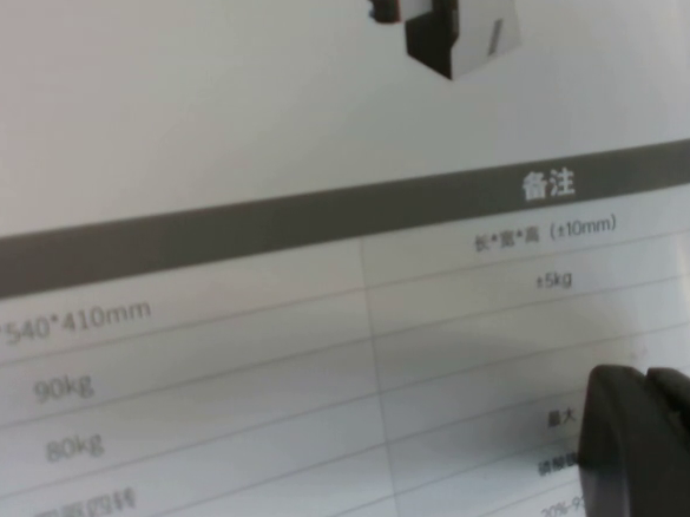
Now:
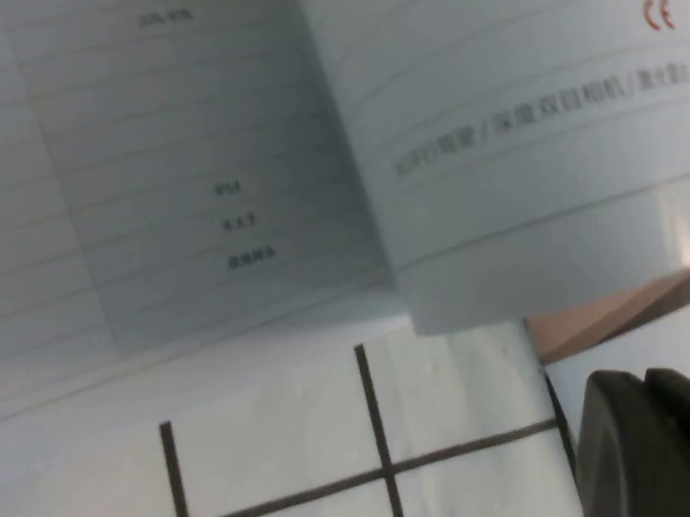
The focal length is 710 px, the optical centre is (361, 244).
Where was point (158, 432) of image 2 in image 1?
out of view
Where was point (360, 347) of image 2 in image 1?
out of view
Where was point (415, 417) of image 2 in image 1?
out of view
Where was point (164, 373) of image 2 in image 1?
out of view
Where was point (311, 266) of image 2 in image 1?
out of view
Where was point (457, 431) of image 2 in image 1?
out of view
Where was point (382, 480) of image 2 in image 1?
out of view
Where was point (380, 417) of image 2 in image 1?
out of view
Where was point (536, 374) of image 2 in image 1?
out of view
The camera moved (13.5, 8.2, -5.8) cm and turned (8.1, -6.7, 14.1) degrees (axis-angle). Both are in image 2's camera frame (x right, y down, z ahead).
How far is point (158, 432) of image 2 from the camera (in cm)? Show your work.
Same point in image 1: out of view, so can't triangulate
Depth by eye ≈ 19.6 cm
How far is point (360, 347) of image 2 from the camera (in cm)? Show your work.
Same point in image 1: out of view, so can't triangulate
Depth by eye ≈ 21.6 cm
